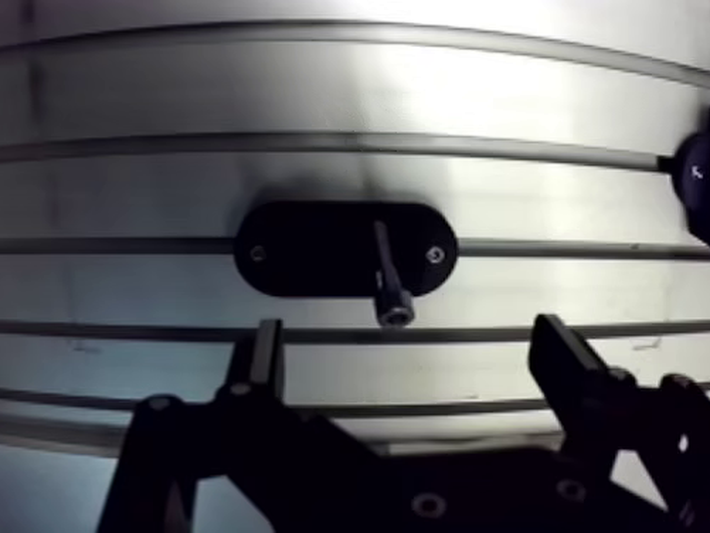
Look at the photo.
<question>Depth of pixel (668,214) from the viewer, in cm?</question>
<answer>About 26.6 cm.</answer>
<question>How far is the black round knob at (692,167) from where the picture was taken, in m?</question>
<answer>About 0.246 m.</answer>
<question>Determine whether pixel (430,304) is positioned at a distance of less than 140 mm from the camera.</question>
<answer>No.</answer>
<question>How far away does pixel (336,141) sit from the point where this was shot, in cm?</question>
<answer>About 24.3 cm.</answer>
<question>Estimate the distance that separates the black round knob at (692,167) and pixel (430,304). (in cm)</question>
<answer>About 16.2 cm.</answer>
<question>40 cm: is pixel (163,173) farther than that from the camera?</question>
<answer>No.</answer>
